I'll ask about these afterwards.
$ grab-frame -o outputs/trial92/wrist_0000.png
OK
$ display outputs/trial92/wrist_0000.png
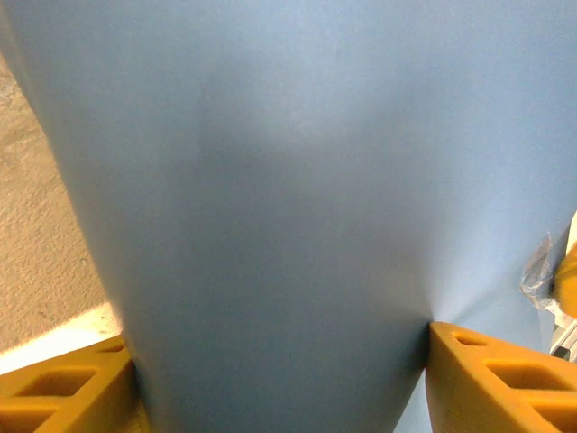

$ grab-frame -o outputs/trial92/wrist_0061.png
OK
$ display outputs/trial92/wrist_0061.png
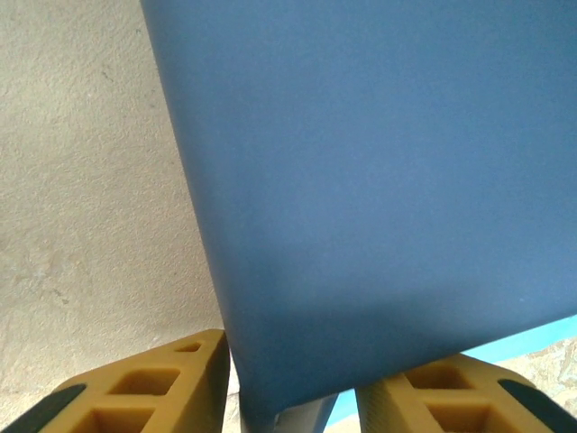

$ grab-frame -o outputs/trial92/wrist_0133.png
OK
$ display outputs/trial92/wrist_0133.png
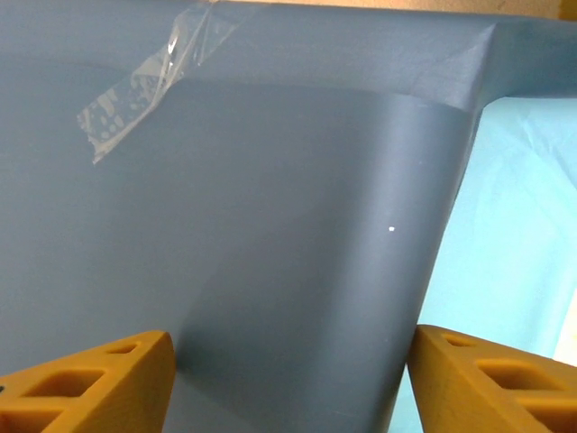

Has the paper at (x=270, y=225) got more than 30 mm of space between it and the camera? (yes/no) yes
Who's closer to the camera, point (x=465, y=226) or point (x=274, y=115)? Point (x=274, y=115) is closest.
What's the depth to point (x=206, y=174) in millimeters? 90 mm from the camera.
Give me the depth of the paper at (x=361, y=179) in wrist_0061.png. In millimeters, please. Somewhere near 63 mm.
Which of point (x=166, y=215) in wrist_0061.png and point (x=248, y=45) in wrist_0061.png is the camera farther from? Looks like point (x=166, y=215) in wrist_0061.png.
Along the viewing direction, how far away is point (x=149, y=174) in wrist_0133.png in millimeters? Depth: 96 mm.
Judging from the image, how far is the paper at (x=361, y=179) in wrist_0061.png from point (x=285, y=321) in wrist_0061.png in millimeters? Roughly 28 mm in a straight line.
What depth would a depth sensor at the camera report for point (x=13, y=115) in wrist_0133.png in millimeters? Somewhere near 110 mm.
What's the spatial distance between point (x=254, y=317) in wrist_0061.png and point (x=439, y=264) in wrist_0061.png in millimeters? It comes to 35 mm.
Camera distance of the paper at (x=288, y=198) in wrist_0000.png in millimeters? Estimated at 63 mm.
